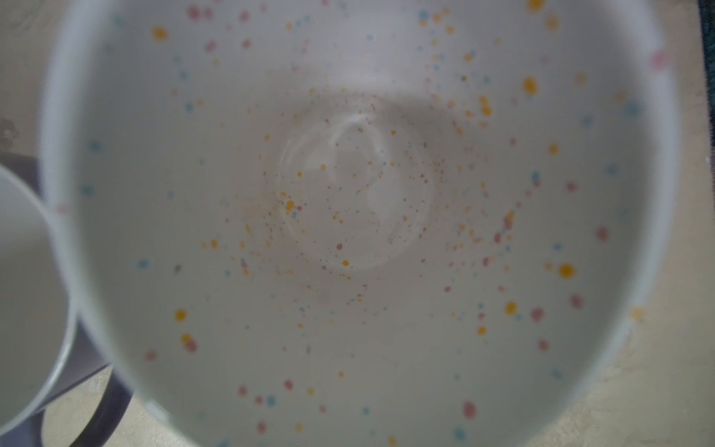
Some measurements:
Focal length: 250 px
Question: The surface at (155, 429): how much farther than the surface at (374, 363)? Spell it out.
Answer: one hundred seven millimetres

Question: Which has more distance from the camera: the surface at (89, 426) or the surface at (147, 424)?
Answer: the surface at (147, 424)

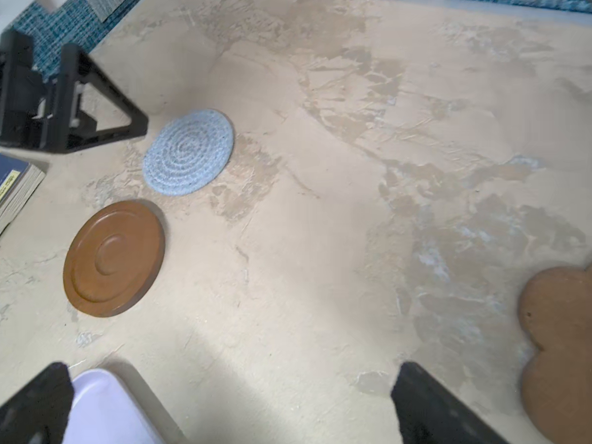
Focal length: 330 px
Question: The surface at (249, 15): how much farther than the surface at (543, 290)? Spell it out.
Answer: one hundred ninety-two millimetres

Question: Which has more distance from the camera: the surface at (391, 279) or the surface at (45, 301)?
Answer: the surface at (45, 301)

